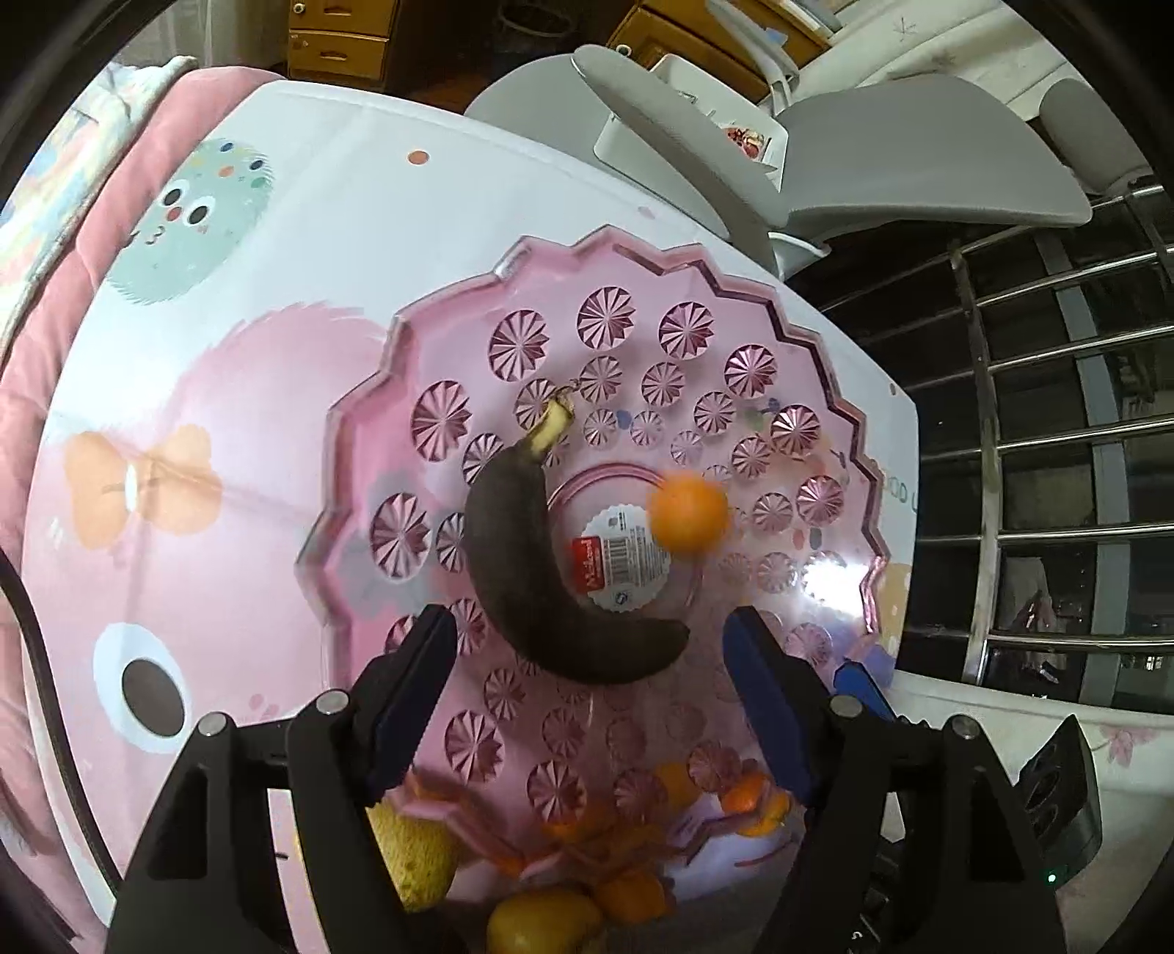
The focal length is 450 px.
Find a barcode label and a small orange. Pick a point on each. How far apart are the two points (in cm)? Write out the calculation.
Barcode label: at (624, 566), depth ≈ 22.3 cm
Small orange: at (690, 511), depth ≈ 21.5 cm
Difference in the image plane ≈ 4.2 cm
Depth difference = 22.3 - 21.5 = 0.8 cm
Distance = √(difference in the image plane² + depth difference²) = √(4.2² + 0.8²) = 4.3 cm
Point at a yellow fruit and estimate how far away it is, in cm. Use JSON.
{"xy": [419, 852], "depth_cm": 12.9}
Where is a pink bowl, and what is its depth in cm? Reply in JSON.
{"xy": [734, 309], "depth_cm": 19.6}
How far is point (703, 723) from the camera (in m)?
0.208
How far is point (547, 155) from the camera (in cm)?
22.8
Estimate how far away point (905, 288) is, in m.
0.561
